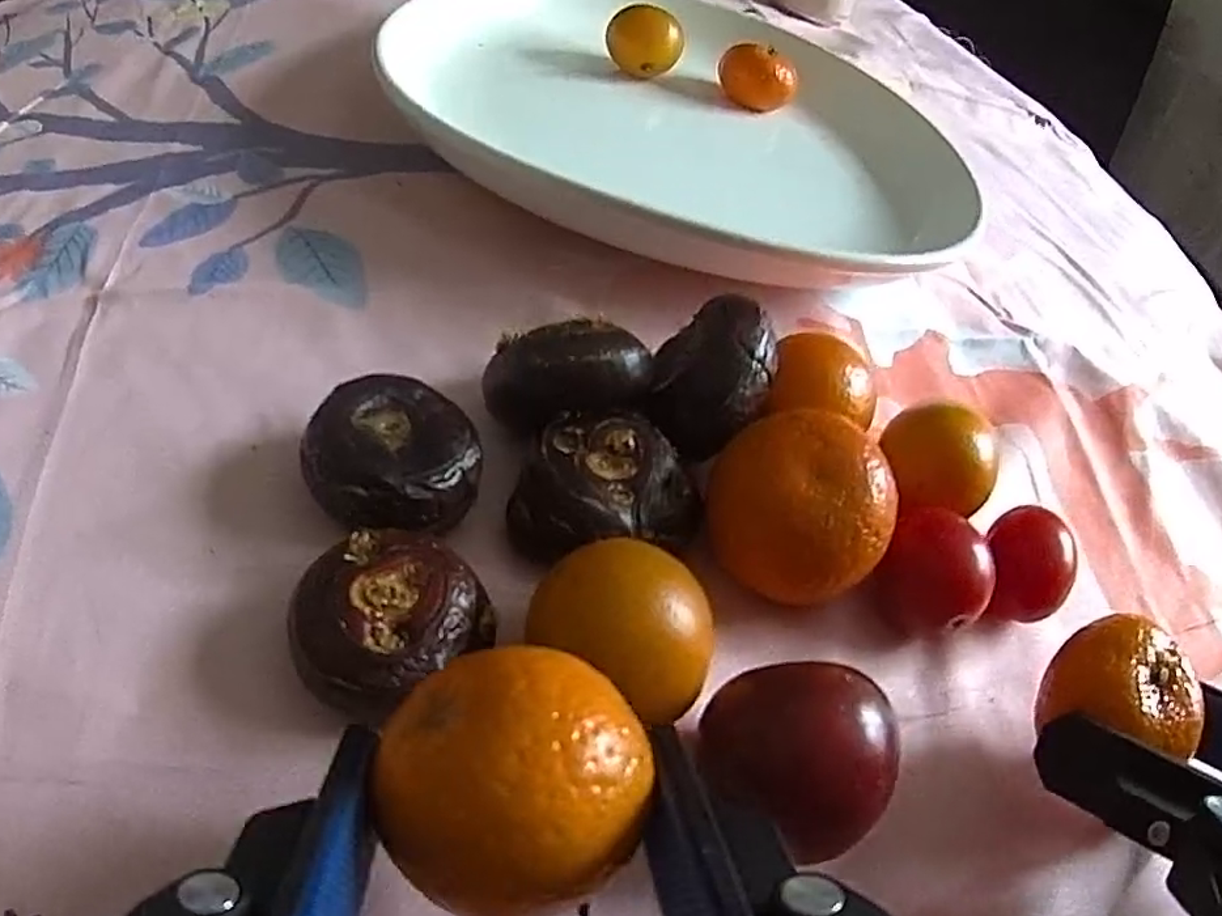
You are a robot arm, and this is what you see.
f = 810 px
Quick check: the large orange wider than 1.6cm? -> Yes
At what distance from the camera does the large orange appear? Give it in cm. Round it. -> The camera sees the large orange at a depth of 10cm.
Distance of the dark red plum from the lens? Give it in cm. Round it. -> From the viewpoint of this photo, the dark red plum is 13cm away.
